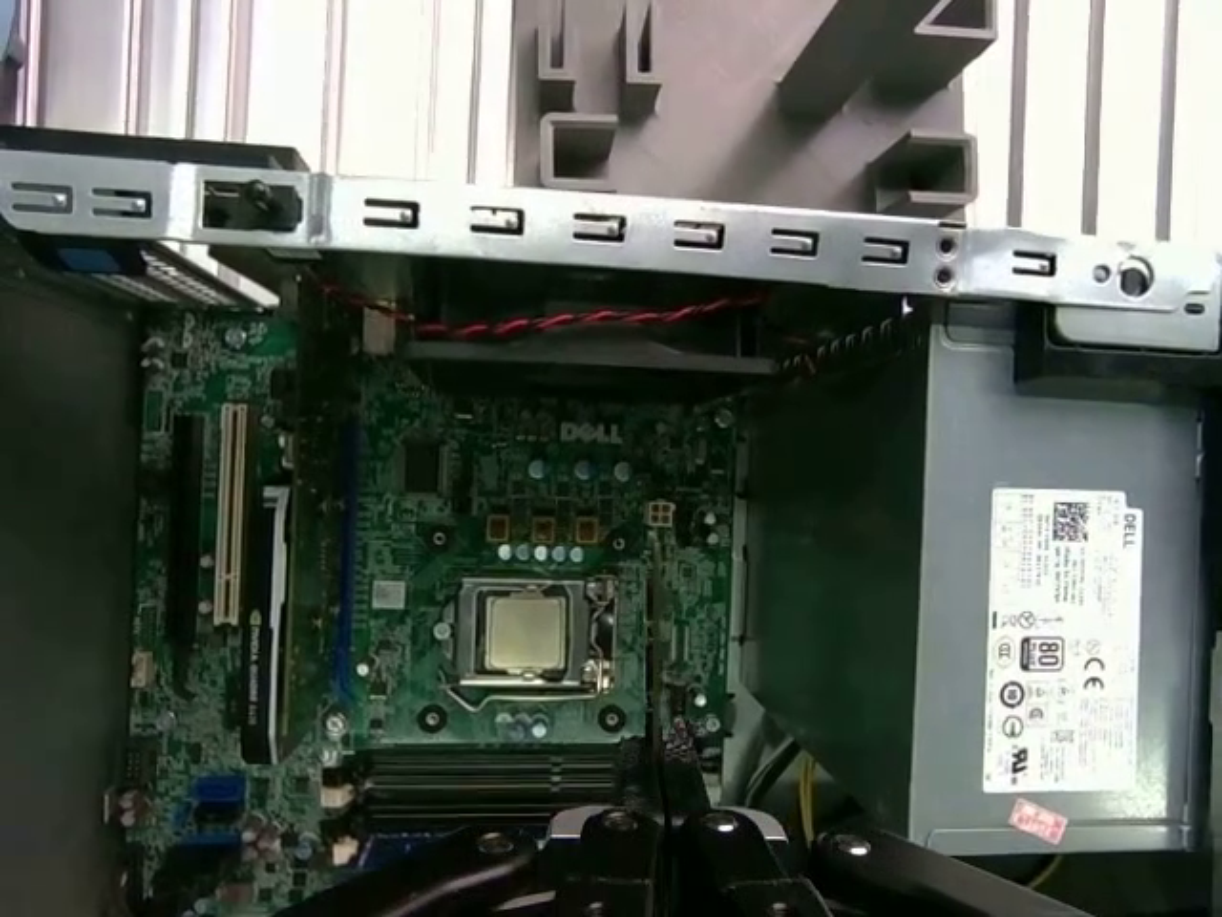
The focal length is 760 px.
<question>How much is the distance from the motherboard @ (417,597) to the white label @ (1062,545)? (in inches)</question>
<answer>Roughly 9.2 in</answer>
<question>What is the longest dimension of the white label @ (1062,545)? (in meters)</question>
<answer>Roughly 0.077 m</answer>
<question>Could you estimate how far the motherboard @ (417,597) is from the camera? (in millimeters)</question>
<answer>Roughly 313 mm</answer>
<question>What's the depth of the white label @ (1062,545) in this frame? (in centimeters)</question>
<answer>Roughly 19.3 cm</answer>
